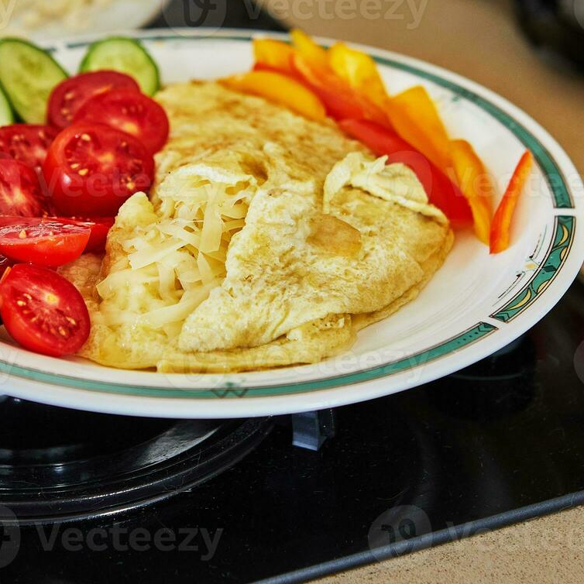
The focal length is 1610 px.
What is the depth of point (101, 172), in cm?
58.3
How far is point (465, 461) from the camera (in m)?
0.56
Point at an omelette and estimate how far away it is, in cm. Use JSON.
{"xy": [254, 242], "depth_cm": 54.1}
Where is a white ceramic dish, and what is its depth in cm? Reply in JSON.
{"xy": [380, 349], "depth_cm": 52.8}
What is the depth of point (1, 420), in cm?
57.7
